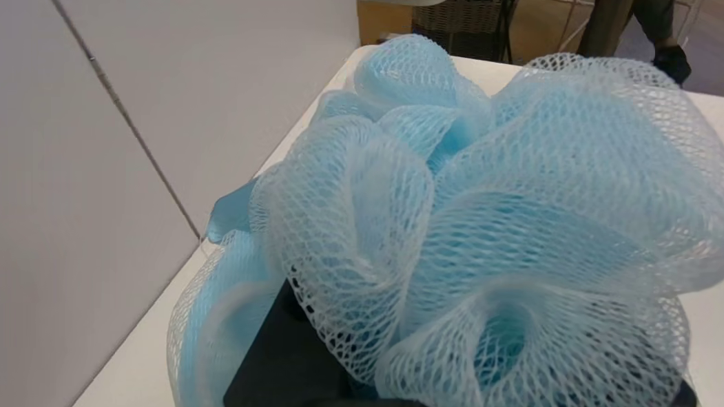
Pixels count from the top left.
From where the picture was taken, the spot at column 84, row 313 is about 357 mm away.
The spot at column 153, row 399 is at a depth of 366 mm.
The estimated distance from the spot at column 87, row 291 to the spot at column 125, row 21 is 205 mm.
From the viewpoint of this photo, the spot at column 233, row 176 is 492 mm away.
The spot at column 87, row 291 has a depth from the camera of 354 mm.
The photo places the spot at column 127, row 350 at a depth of 397 mm.
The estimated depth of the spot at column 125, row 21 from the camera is 327 mm.
